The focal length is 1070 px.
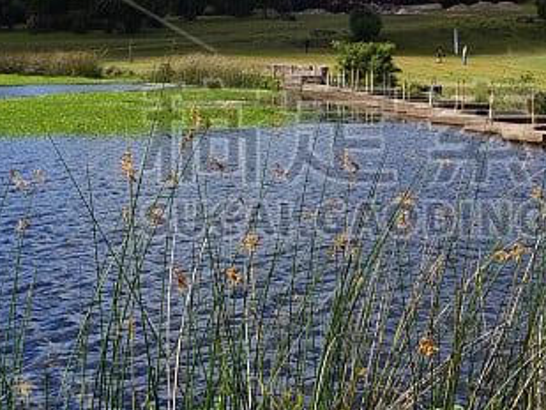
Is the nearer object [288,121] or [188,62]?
[288,121]

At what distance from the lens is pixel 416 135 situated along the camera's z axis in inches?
730

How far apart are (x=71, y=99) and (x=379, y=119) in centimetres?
795

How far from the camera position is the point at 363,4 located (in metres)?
56.7

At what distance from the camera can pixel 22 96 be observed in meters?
27.3

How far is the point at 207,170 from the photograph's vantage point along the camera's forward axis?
13386 mm

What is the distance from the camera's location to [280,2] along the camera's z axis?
188 ft

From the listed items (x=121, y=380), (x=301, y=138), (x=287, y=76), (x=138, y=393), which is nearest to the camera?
(x=121, y=380)

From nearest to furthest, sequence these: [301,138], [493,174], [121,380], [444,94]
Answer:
[121,380]
[493,174]
[301,138]
[444,94]

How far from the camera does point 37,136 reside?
18.9 meters

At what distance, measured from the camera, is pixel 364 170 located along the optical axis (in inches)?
553

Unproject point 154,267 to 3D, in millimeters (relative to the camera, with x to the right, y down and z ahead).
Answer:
(-919, 490, 8667)

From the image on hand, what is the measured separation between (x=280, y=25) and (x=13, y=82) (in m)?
19.8

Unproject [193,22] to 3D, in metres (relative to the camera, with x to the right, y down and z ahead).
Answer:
(-3.90, -9.08, 53.74)

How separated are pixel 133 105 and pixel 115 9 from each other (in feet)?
96.4

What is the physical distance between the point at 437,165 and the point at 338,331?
10.1m

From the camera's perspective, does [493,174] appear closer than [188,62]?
Yes

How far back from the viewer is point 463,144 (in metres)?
17.5

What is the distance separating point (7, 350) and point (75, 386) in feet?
1.89

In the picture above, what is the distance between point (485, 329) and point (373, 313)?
67cm

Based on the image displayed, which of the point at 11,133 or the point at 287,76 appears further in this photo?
the point at 287,76

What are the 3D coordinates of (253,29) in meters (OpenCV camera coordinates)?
(-0.87, -8.07, 49.37)

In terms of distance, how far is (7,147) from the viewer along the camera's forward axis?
17.3m
